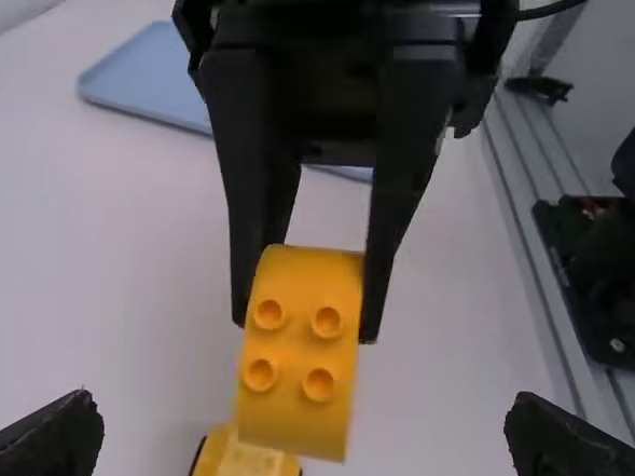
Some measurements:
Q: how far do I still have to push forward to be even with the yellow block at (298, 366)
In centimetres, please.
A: 1.7 centimetres
